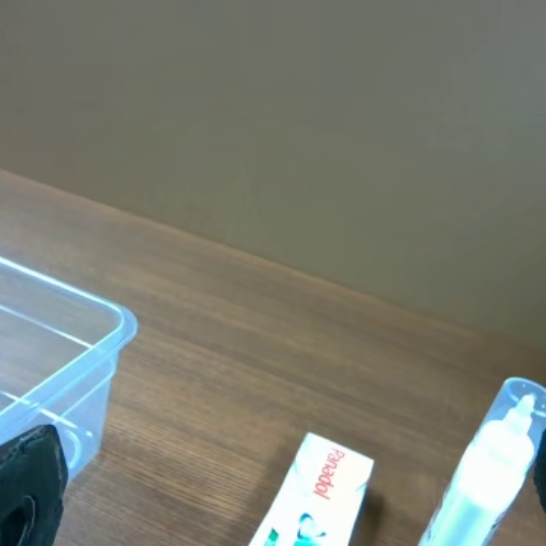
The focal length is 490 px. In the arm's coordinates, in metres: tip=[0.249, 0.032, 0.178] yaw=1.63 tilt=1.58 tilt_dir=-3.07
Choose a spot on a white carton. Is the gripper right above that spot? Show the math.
White carton: pixel (313, 510)
Spot straight below the gripper: below the picture
Gap right in the picture ≈ 0.043 m
Gap up in the picture ≈ 0.133 m
Picture right, in the arm's axes = (cos(yaw), sin(yaw)) = (cos(1.63), sin(1.63)) = (-0.059, 0.998)
Picture up, in the arm's axes = (-sin(yaw), cos(yaw)) = (-0.998, -0.059)
Move = gap right * picture right + gap up * picture up = 0.043 * (-0.059, 0.998) + 0.133 * (-0.998, -0.059) = (-0.135, 0.035) m
Target = tip + move = (0.249, 0.032) + (-0.135, 0.035) = (0.114, 0.067) m
Distance to move = sqrt((-0.135)^2 + 0.035^2) = 0.139 m
Lined up (within 0.02 m)? 0.139 >= 0.02, so no
